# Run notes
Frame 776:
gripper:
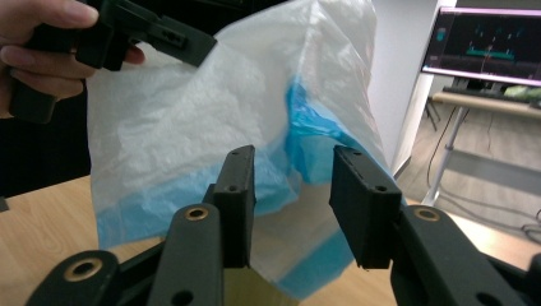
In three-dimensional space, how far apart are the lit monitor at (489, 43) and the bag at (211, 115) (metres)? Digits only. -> 1.86
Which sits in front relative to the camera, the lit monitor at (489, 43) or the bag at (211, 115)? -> bag
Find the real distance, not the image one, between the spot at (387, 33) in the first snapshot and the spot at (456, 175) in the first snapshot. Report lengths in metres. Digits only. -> 1.41
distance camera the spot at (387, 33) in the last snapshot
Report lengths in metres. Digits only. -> 1.65
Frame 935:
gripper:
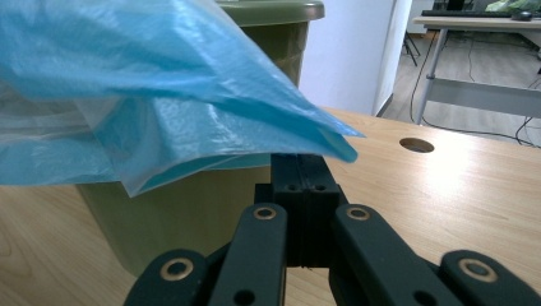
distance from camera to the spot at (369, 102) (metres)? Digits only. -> 1.79
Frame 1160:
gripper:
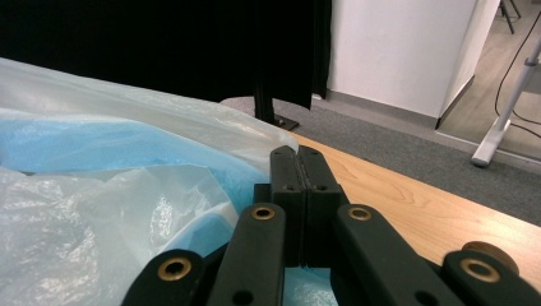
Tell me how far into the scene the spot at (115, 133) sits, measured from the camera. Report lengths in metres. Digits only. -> 0.13
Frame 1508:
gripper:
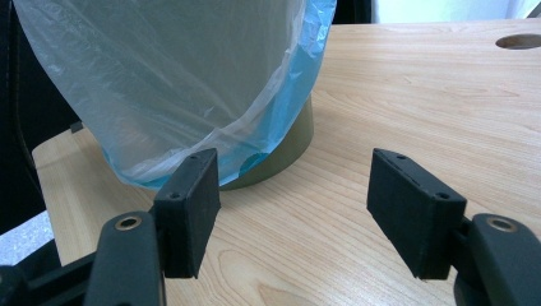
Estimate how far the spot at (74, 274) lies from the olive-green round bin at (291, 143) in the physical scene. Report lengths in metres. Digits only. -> 0.21
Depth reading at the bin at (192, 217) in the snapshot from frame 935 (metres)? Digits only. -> 0.18
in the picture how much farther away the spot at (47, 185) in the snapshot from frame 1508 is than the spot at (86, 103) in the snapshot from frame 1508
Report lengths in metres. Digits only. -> 0.17
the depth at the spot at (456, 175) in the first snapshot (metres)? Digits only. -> 2.31
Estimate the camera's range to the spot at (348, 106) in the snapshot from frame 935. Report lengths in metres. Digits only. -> 1.85
